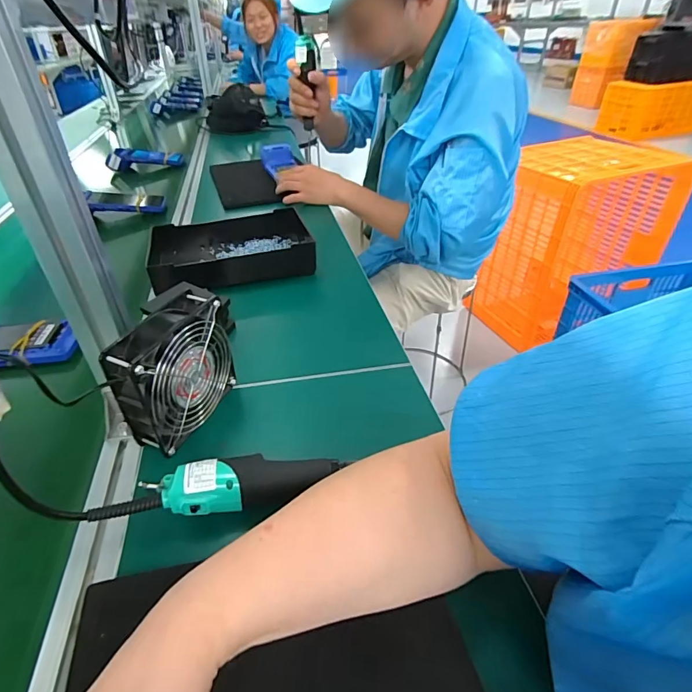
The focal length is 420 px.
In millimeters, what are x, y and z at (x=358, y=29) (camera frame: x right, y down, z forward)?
(15, -534, 713)

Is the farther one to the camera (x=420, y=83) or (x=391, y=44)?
(x=420, y=83)

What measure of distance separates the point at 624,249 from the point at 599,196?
0.21 metres

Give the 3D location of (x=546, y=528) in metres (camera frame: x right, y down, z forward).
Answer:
(0.095, 0.089, 0.222)

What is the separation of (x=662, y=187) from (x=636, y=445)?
1.62 meters

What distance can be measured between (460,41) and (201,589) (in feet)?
3.01

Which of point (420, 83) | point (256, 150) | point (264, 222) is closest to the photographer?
point (264, 222)

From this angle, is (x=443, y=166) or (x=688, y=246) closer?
(x=443, y=166)

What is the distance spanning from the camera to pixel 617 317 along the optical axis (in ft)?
0.81

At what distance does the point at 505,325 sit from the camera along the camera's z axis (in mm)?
1666

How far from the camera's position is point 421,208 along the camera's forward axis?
0.85m

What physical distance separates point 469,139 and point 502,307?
1.00 meters

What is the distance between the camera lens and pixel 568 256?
177.5cm

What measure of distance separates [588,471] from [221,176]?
107.7 cm

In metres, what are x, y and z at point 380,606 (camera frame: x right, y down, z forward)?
(0.018, 0.157, 0.263)

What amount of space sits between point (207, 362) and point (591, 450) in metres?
0.32

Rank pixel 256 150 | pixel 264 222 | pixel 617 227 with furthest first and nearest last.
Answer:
pixel 617 227 > pixel 256 150 > pixel 264 222

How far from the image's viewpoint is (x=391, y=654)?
28.3 centimetres

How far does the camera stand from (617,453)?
0.675 feet

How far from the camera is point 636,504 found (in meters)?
0.20

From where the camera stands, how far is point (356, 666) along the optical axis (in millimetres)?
275

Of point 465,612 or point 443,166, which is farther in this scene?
point 443,166

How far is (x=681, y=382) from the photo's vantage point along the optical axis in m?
0.20
